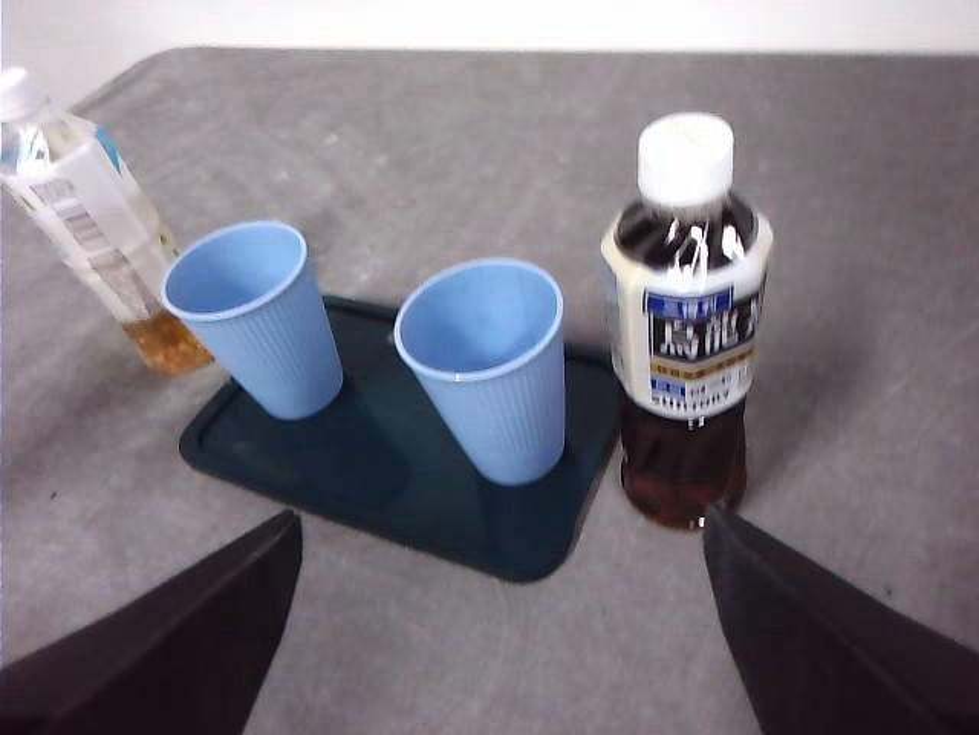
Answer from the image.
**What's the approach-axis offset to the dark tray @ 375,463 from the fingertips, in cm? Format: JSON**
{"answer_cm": 25.9}

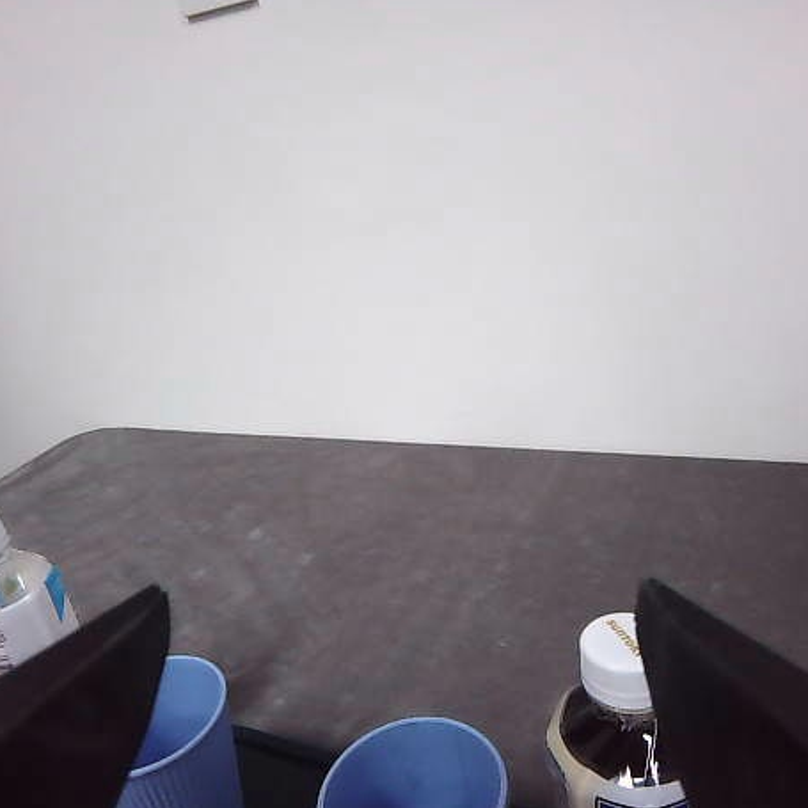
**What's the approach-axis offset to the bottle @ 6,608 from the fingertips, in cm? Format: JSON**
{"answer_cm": 26.2}

